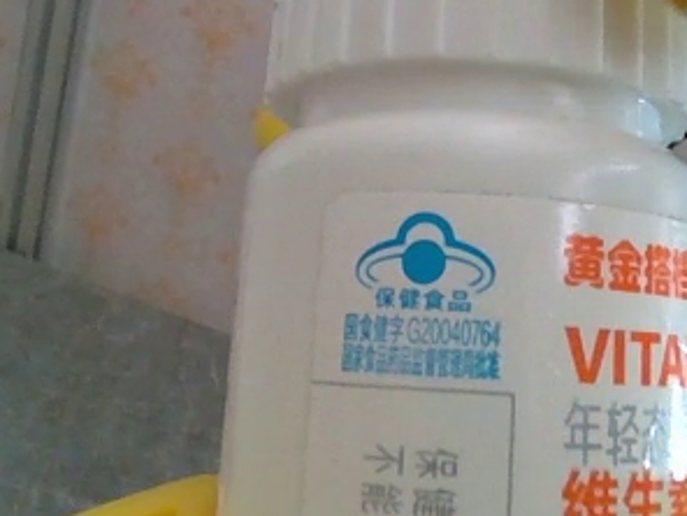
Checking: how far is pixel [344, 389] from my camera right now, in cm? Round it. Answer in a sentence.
The distance from the camera to pixel [344, 389] comes out to 7 cm.
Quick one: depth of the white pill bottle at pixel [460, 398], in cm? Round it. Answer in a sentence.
The white pill bottle at pixel [460, 398] lies at roughly 6 cm from the camera.
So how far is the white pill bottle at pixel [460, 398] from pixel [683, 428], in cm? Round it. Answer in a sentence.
Measured in 3D, the distance from the white pill bottle at pixel [460, 398] to pixel [683, 428] is 2 cm.
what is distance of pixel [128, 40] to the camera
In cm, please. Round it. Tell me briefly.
The image puts pixel [128, 40] at a depth of 73 cm.
